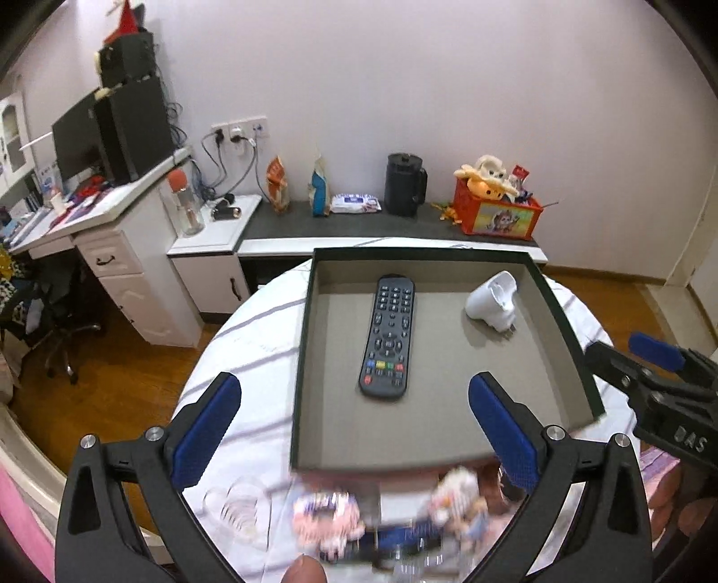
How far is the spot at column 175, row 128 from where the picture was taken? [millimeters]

843

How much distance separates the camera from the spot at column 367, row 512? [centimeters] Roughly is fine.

17

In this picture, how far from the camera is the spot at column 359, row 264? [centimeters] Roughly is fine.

33

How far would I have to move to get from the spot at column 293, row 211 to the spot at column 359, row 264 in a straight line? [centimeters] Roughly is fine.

83

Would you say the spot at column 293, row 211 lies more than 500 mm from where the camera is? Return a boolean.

True

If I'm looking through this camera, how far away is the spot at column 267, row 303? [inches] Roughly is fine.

13

